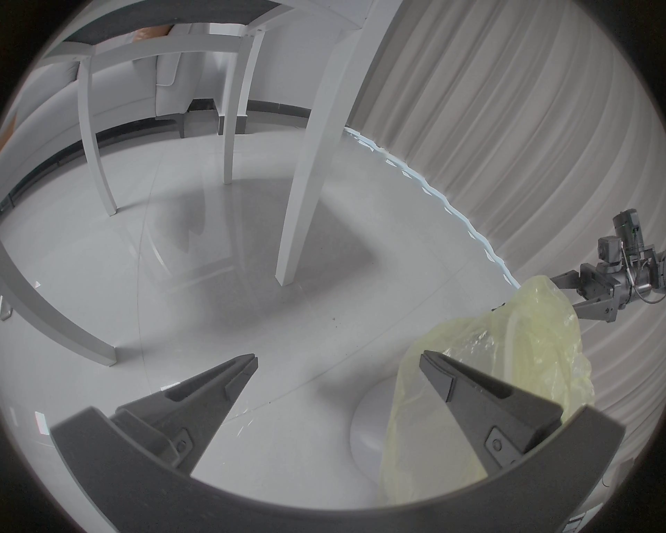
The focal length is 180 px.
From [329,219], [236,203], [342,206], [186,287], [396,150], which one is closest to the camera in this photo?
[186,287]

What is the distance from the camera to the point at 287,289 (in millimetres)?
324

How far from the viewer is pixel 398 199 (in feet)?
2.60

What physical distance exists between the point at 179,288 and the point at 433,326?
1.773 ft

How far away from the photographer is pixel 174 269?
0.26 metres

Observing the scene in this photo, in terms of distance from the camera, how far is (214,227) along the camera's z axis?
34.7cm

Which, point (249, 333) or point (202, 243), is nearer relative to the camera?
point (249, 333)

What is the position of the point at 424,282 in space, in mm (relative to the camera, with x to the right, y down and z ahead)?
(259, 45, 480)

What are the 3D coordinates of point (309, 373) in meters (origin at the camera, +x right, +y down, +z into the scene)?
(-0.037, 0.163, 0.251)

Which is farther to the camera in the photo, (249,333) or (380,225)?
(380,225)

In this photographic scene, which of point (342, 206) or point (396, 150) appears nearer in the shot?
point (342, 206)

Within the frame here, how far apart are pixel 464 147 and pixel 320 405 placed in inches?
57.37

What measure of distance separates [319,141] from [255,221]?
30.9cm

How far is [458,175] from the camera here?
0.99 meters

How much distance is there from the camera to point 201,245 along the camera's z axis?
311 millimetres

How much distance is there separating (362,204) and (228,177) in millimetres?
448

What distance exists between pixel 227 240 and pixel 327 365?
1.019 feet

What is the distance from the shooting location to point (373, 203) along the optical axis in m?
0.66

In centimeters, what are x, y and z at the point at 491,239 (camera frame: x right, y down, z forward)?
(102.5, -17.9, 93.1)

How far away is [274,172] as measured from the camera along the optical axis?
564mm

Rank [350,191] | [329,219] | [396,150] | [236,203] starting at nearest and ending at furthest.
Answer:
1. [236,203]
2. [329,219]
3. [350,191]
4. [396,150]

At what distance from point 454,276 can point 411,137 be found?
119.8 cm

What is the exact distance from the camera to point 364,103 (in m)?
1.30
